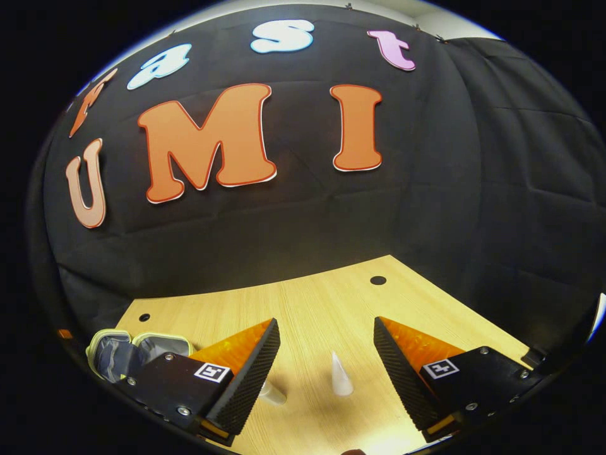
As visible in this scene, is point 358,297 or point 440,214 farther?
point 440,214

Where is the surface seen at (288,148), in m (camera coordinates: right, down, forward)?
(-0.041, -0.236, 0.493)

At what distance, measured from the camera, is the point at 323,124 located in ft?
1.59

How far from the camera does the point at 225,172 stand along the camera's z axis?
1.556 ft

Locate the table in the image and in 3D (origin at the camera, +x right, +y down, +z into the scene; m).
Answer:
(307,303), at (0.009, 0.261, 0.572)

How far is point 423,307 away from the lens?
0.45 meters

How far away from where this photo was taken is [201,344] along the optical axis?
413 millimetres

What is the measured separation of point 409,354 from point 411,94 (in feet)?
2.68

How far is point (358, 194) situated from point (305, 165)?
0.647 feet

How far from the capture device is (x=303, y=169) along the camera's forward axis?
0.53 meters

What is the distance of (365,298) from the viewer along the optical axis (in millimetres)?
553

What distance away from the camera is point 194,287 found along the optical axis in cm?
59.9

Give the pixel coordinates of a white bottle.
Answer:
[271,393]

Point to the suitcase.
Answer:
(123, 350)

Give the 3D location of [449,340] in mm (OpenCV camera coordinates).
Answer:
(336, 301, 304)

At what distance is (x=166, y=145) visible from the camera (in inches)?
15.71

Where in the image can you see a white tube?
(340, 382)

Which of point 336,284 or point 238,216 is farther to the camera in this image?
point 336,284

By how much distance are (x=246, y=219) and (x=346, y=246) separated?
1.143 feet

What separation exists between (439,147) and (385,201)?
33.9cm

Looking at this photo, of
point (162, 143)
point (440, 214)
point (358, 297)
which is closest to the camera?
point (162, 143)
